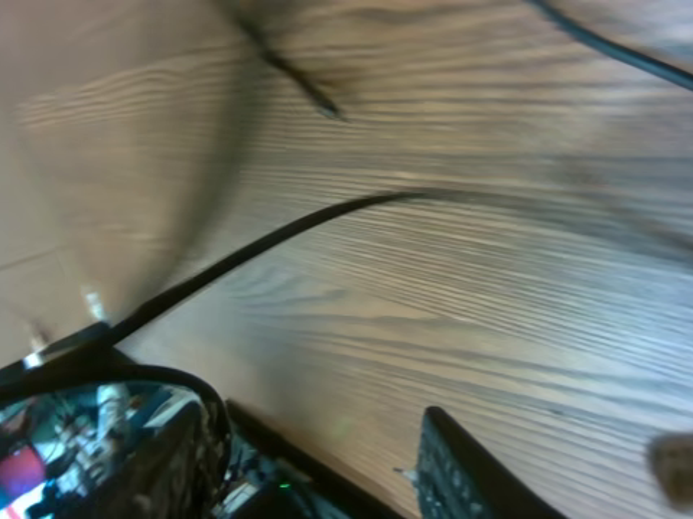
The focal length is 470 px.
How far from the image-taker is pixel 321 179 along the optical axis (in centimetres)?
28.1

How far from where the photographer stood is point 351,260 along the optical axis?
292mm

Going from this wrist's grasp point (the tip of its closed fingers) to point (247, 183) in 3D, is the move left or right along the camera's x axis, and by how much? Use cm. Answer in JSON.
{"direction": "left", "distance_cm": 6.7}

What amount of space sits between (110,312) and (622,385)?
0.754m

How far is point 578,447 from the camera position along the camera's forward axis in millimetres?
234

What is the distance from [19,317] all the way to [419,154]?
2.518 ft

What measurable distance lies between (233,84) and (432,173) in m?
0.154

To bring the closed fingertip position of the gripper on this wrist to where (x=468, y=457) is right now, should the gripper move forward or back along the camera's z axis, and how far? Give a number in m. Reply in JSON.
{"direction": "back", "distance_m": 0.023}

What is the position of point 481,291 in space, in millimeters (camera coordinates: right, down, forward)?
(67, 16, 235)

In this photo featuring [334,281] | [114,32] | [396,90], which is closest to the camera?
[396,90]

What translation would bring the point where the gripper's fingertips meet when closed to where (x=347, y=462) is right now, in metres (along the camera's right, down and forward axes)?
(0.004, 0.140, 0.307)

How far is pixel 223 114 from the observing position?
32.0 centimetres

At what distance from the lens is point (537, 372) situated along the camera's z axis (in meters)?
0.232

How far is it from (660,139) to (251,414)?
1.503 ft

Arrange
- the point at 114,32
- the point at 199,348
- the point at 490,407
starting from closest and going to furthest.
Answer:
the point at 490,407, the point at 114,32, the point at 199,348

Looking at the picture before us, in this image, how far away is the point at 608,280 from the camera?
7.52 inches

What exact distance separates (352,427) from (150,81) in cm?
32.2

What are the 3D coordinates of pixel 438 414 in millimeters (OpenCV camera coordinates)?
(17, 29, 88)

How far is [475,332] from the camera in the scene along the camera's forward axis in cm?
24.8

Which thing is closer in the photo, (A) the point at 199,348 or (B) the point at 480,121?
(B) the point at 480,121

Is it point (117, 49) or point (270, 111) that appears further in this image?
point (117, 49)

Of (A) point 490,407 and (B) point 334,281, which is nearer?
(A) point 490,407

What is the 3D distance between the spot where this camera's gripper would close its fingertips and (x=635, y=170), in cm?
14.5

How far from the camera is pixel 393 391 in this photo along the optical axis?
12.52 inches

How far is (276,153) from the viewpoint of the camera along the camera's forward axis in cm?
29.9

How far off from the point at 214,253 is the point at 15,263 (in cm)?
50.5

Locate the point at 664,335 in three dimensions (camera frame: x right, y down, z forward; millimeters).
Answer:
(123, 29, 185)
